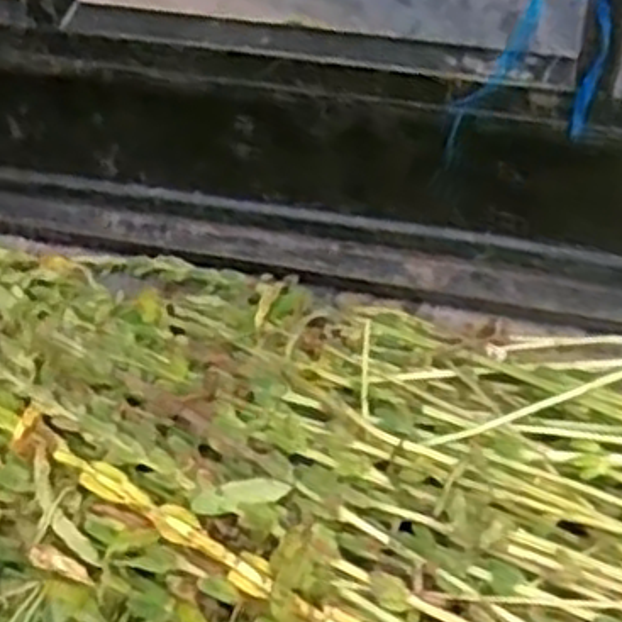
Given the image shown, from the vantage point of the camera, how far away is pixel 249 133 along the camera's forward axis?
99.9 cm

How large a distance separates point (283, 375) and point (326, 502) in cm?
14.0

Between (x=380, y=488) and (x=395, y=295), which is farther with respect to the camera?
(x=395, y=295)

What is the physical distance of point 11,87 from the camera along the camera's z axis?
1.016 meters

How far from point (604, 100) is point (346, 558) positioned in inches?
15.46

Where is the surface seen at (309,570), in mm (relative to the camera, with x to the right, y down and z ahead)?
(-1, 189, 795)

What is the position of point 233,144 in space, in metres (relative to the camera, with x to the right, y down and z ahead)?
(-0.074, -0.156, 1.048)

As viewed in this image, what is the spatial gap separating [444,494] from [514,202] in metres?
0.293

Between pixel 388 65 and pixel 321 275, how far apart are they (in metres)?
0.266

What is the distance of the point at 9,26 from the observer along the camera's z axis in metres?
0.946

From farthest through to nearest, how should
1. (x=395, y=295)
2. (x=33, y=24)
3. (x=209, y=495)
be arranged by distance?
(x=395, y=295) → (x=33, y=24) → (x=209, y=495)

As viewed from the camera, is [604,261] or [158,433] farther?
[604,261]

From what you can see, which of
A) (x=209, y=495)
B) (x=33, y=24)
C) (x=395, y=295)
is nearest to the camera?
(x=209, y=495)

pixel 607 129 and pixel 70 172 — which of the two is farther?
pixel 70 172

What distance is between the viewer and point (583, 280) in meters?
1.012

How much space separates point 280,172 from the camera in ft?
3.449

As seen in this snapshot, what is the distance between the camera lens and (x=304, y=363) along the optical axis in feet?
3.143

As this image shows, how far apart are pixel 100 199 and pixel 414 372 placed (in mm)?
391

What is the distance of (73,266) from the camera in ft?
3.526

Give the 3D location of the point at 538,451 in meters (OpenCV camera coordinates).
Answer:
(0.181, 0.112, 0.876)

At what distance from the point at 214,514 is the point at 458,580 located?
18.8 cm

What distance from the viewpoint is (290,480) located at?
845mm

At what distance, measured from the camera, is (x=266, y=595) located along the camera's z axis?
2.578 ft
